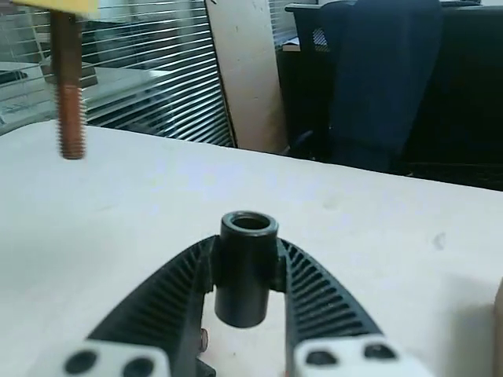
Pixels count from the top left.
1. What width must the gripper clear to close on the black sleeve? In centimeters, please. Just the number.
2.2
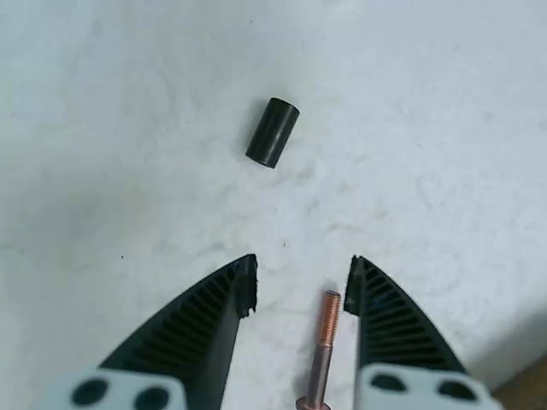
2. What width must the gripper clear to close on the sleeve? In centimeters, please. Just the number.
1.7
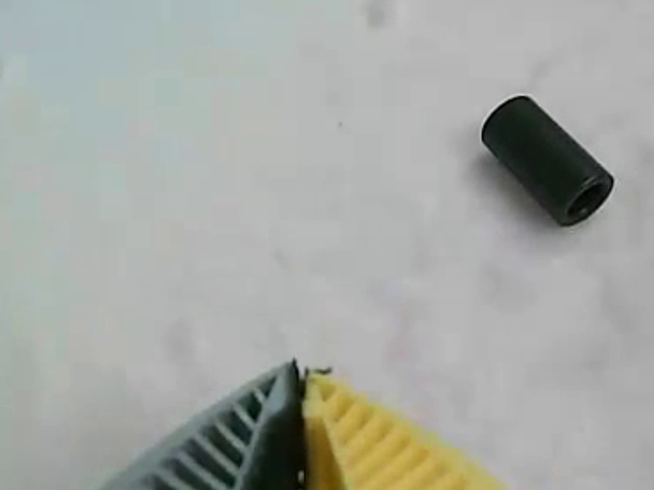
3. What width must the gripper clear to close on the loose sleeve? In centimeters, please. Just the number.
1.7
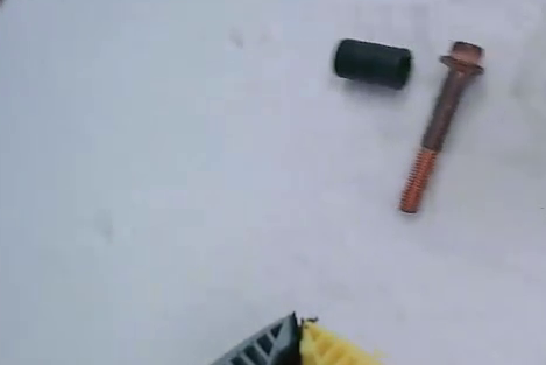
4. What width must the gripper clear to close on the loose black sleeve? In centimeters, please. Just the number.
1.8
